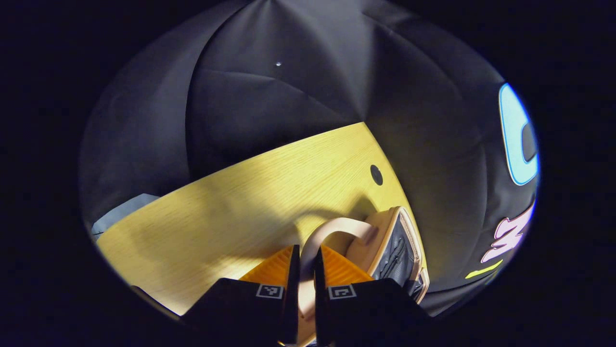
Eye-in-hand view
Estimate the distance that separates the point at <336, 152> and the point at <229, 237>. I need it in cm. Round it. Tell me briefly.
About 23 cm.
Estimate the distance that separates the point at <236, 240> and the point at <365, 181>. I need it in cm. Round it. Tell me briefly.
About 26 cm.
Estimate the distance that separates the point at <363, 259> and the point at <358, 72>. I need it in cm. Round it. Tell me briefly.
About 41 cm.
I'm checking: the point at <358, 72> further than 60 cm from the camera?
no
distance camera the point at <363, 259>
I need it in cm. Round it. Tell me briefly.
Maybe 14 cm.
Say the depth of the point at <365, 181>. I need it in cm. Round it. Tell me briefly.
Around 30 cm.
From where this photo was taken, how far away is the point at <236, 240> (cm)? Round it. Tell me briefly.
Roughly 13 cm.
